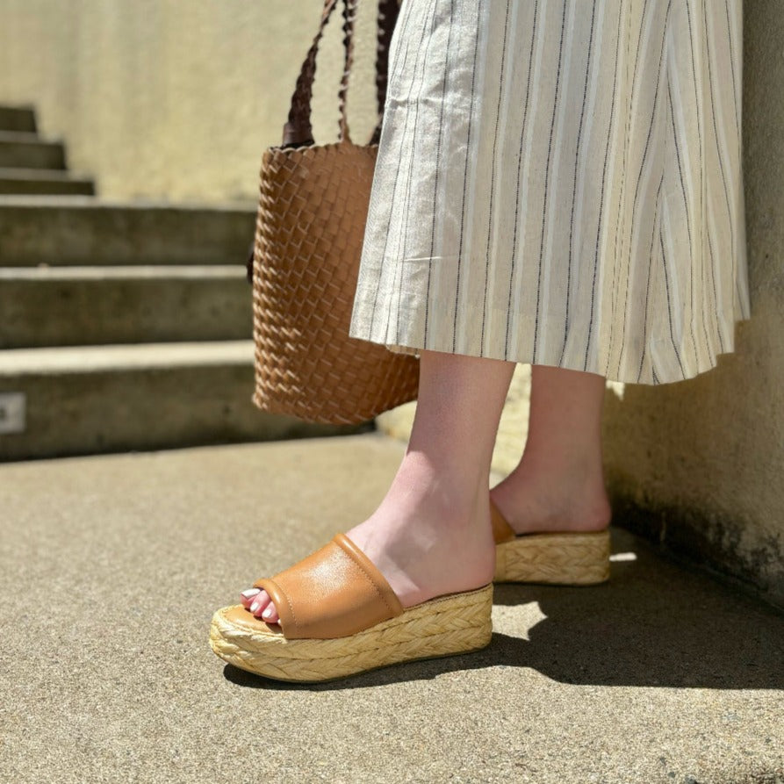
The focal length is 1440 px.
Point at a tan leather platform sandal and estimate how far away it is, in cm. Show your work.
Location: (347, 621)
Opposite edges: (210, 631), (489, 615)
Apparent span = √((489 − 210)² + (631 − 615)²) = 279 px
True span ≈ 24.5 cm
Distance = focal length × true span ÷ apparent span = 1440 × 24.5 ÷ 279 = 126.5 cm
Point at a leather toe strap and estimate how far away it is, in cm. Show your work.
Location: (331, 593)
Opposite edges: (255, 586), (391, 588)
Apparent span = √((391 − 255)² + (588 − 586)²) = 136 px
True span ≈ 11.8 cm
Distance = focal length × true span ÷ apparent span = 1440 × 11.8 ÷ 136 = 124.9 cm
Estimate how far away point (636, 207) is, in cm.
129.0
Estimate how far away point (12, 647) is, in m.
1.313
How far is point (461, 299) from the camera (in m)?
1.223
